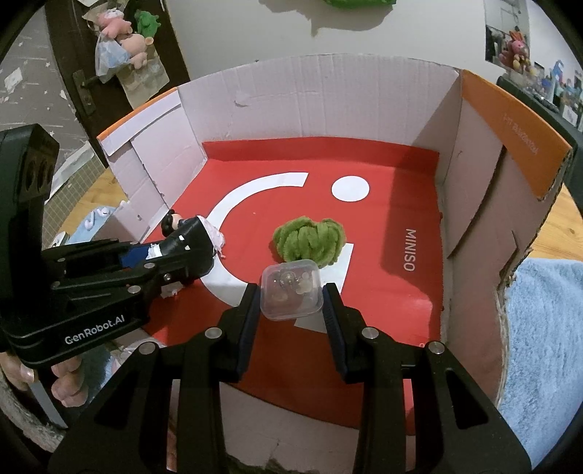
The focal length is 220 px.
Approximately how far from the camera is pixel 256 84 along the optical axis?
17.4 centimetres

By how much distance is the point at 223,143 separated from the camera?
23.5 cm

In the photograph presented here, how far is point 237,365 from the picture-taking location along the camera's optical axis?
0.217 feet

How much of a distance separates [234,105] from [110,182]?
1.147 ft

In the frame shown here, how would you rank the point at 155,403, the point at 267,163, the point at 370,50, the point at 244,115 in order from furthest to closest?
the point at 370,50, the point at 267,163, the point at 244,115, the point at 155,403

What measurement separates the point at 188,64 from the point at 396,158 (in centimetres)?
159.4

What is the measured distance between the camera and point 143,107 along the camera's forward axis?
0.160 meters

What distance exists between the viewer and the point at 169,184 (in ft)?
0.714

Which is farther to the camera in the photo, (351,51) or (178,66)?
(178,66)

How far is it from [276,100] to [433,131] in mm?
141

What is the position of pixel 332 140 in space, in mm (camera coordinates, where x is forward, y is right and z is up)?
(193, 39, 85)

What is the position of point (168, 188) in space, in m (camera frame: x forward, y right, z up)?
(0.218, -0.133, 0.048)

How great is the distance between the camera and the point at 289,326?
4.70 inches

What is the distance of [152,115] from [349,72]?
18.8cm

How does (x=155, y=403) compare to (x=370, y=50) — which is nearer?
(x=155, y=403)

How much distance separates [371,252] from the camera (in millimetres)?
142

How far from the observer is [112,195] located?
0.306 m

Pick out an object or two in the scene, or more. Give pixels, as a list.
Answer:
- small clear plastic case (290, 290)
- light blue towel (543, 346)
